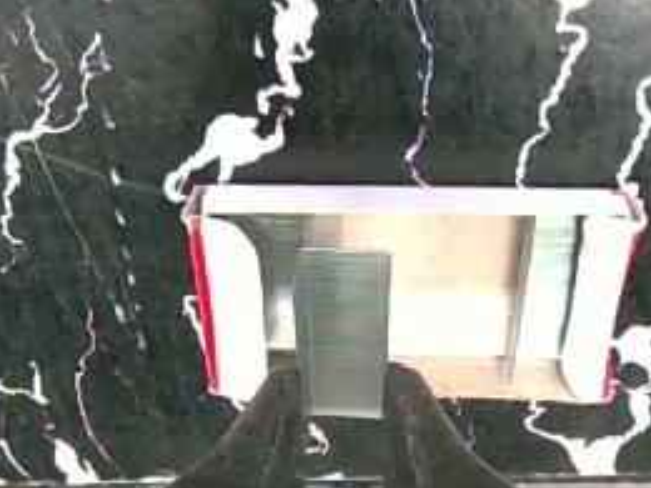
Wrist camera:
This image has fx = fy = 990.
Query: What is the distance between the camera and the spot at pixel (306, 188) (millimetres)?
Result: 158 mm
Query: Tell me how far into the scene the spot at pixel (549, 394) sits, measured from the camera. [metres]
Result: 0.171 m
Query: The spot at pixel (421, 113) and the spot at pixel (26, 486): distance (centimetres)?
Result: 12.0 cm
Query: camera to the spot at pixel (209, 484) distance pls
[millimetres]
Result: 99 mm
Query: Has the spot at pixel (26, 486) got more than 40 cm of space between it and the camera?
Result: No
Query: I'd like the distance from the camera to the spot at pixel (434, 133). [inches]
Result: 6.0 in
